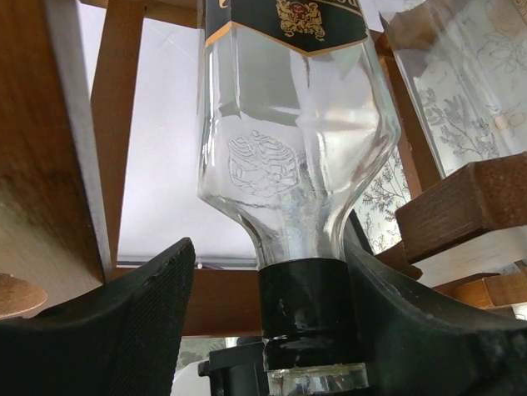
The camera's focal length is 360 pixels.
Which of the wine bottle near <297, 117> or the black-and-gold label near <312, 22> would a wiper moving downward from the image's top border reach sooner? The black-and-gold label
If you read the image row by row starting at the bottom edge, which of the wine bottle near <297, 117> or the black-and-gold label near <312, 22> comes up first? The wine bottle
